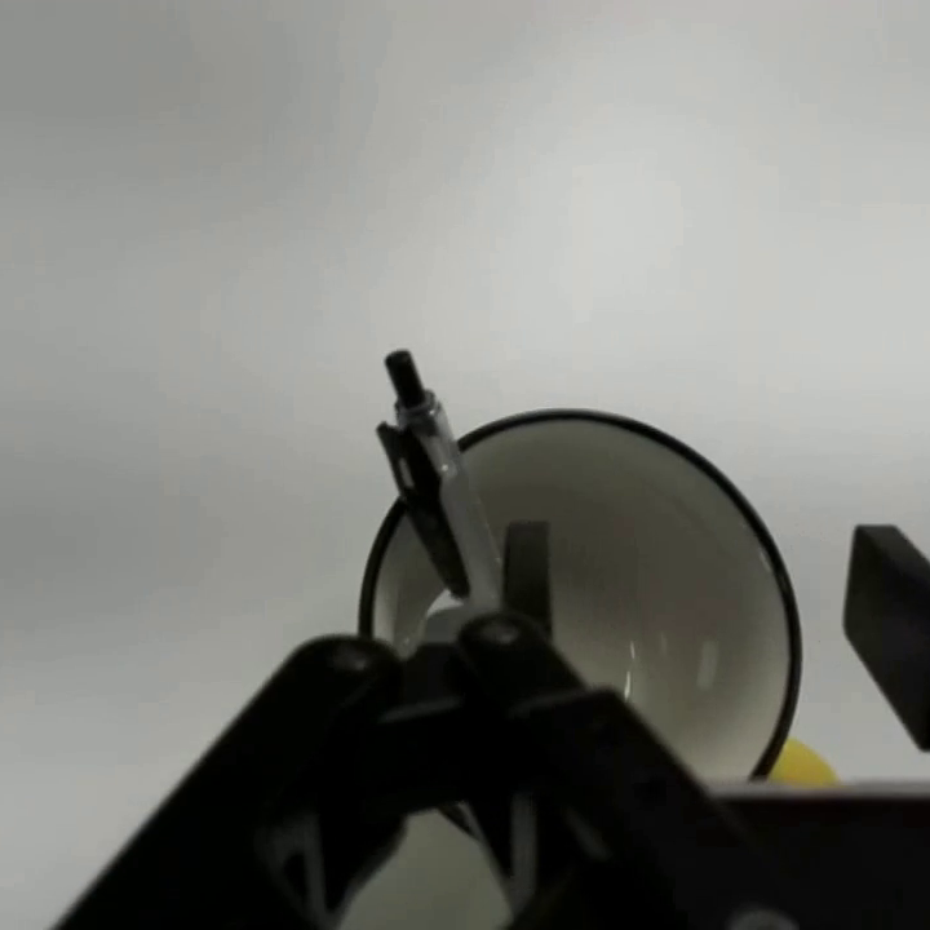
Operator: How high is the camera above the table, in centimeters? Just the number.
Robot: 27.3
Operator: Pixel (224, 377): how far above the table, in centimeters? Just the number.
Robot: 0.0
